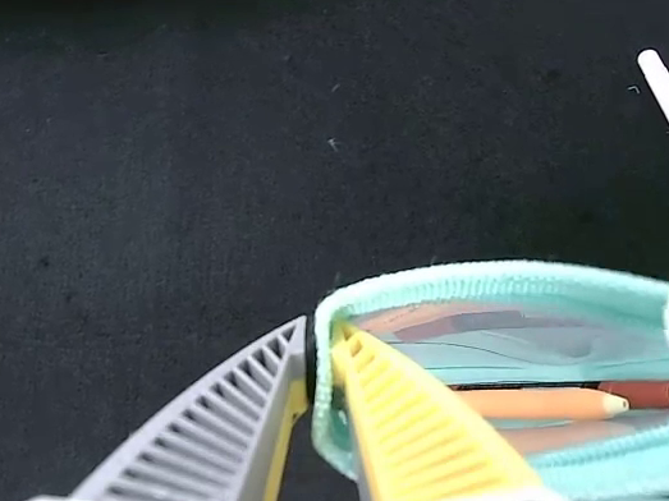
Distance from the pouch at pixel 502,286 to the red pen at pixel 641,393? Report lengths in cm.
approx. 4.9cm

Distance from the surface at 370,202 to the orange pencil at pixel 546,403? Report lengths in cm.
approx. 16.5cm

Please determine whether the surface at 576,231 is closer to the camera than the pouch at pixel 502,286.
no

